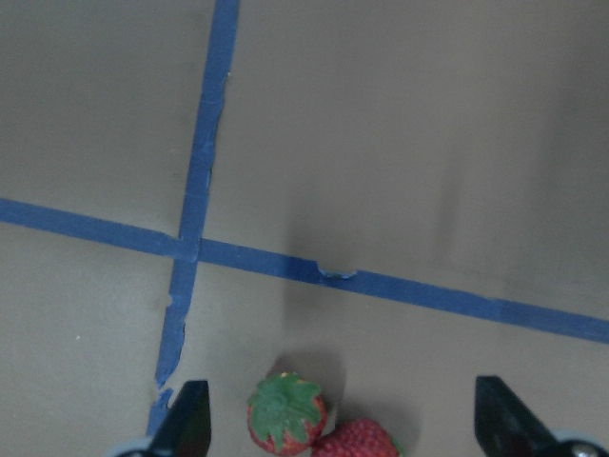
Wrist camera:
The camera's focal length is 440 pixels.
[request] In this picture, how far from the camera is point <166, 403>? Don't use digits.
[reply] Nineteen centimetres
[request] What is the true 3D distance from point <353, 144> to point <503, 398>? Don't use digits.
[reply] Ten centimetres
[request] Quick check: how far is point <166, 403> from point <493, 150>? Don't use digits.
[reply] Seventeen centimetres
